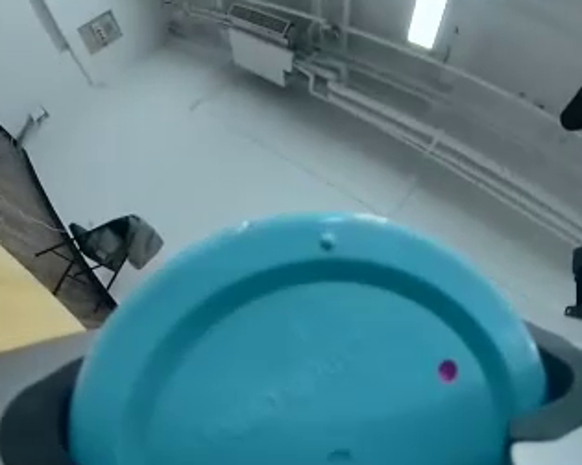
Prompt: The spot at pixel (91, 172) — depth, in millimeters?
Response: 3155 millimeters

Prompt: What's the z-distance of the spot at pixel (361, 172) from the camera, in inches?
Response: 114.4 inches

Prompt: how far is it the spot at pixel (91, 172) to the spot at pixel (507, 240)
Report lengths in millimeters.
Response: 4899 millimeters

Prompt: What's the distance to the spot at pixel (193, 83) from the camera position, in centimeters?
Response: 369.3 centimeters

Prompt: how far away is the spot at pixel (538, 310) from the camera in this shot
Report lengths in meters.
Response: 2.135 meters

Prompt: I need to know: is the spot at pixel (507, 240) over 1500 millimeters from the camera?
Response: yep

